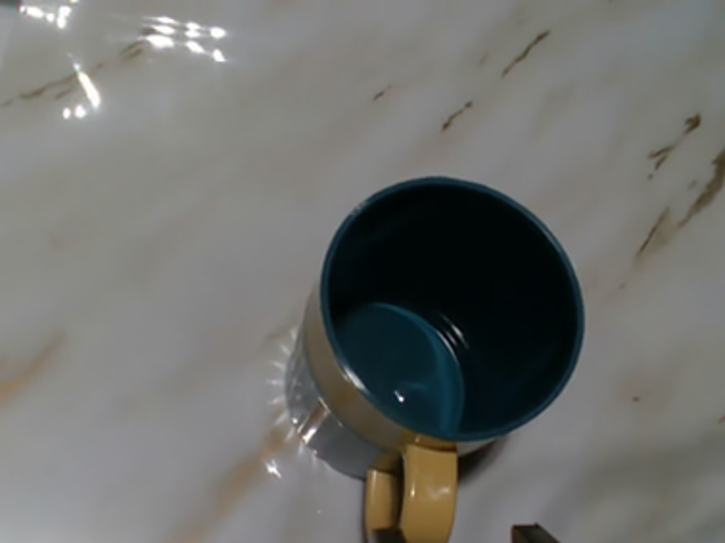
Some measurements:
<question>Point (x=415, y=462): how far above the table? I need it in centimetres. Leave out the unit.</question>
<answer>8.6</answer>
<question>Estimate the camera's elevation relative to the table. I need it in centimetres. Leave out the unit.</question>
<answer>33.9</answer>
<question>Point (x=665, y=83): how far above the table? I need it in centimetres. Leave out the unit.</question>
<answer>0.0</answer>
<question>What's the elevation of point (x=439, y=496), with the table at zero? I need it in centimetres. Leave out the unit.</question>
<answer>8.5</answer>
